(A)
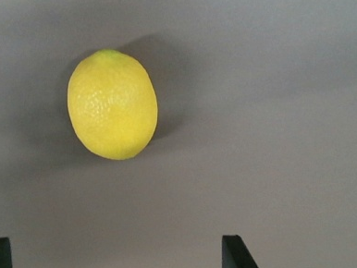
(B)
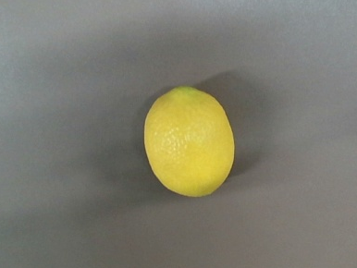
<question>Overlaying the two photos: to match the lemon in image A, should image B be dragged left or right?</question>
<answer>left</answer>
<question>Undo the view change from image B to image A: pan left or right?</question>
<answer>left</answer>
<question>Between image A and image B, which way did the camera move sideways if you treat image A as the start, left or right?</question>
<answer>left</answer>
